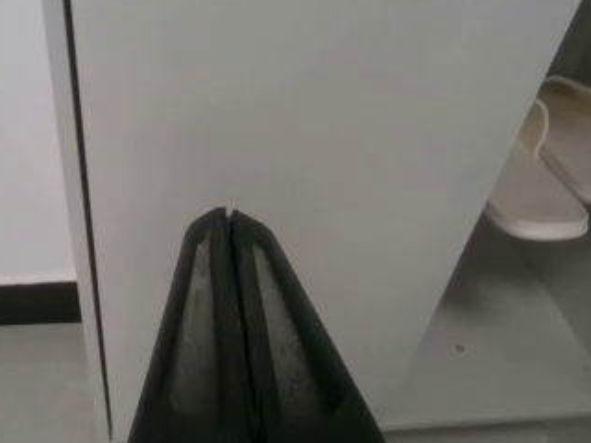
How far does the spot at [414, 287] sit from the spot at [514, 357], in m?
0.313
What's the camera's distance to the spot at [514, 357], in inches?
27.7
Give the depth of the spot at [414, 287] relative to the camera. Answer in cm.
44.9
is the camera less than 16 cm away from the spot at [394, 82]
No.
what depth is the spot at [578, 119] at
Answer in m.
0.606
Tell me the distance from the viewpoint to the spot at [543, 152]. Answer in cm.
56.4
